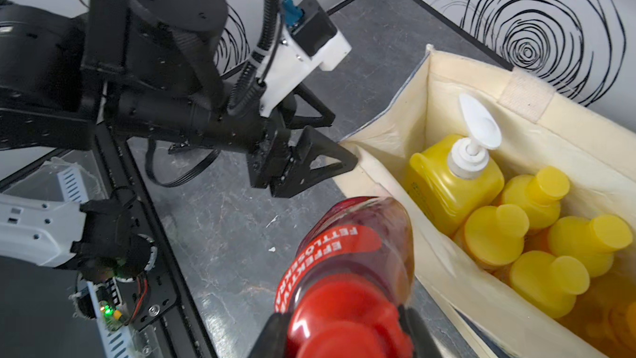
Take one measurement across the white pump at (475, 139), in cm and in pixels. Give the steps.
True size ~ 6.8 cm
Endpoints: (469, 179), (482, 105)
Size in the image = sqrt((482 - 469)**2 + (179 - 105)**2) = 75 px
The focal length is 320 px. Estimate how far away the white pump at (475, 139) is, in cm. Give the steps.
Distance from the camera = focal length * true size / size in the image = 320 * 6.8 / 75 = 29.0 cm
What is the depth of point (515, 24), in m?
0.638
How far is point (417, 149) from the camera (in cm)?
38.5
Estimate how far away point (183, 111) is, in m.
0.234
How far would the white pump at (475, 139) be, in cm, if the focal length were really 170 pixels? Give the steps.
Distance from the camera = focal length * true size / size in the image = 170 * 6.8 / 75 = 15.4 cm
